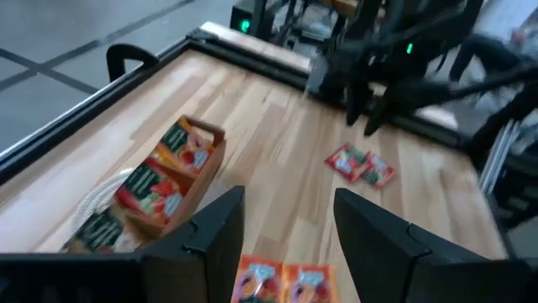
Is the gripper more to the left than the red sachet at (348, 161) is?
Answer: Yes.
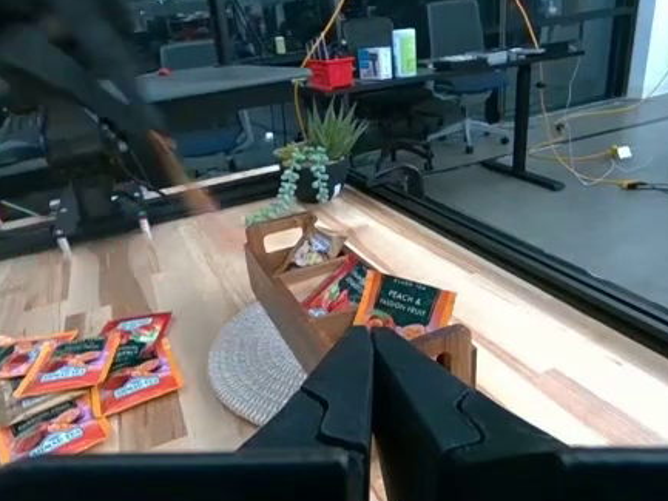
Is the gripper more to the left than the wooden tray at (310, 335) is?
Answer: No.
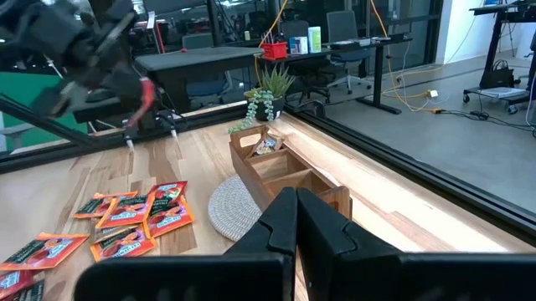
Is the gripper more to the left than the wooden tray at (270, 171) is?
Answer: No.
